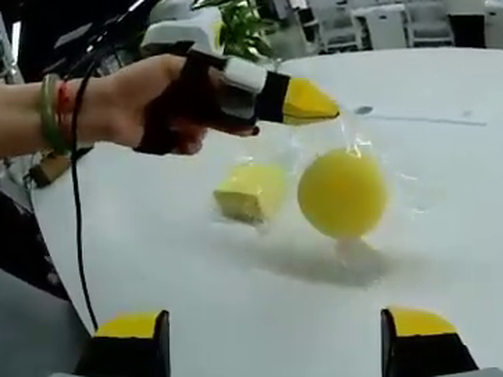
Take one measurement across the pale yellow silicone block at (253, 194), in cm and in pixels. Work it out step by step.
Physical size ≈ 9.8 cm
Edges: (214, 194), (284, 194)
Size in pixels = 284 - 214 = 70 px
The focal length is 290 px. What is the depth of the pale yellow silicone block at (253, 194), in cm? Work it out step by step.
Depth = focal length · physical size / size in pixels = 290 · 9.8 / 70 = 40.6 cm
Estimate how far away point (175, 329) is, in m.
0.276
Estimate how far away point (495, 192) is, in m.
0.282
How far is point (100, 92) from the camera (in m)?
0.205
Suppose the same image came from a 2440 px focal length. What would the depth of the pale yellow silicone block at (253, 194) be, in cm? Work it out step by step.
Depth = focal length · physical size / size in pixels = 2440 · 9.8 / 70 = 341.6 cm
